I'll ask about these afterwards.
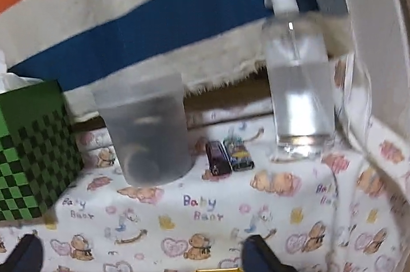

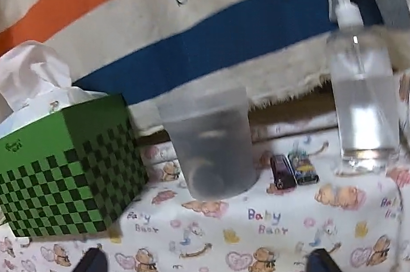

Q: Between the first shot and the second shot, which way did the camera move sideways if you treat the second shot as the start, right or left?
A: Right
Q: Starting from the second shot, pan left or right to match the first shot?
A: Right
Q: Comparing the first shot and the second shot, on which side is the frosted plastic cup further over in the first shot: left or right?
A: Left
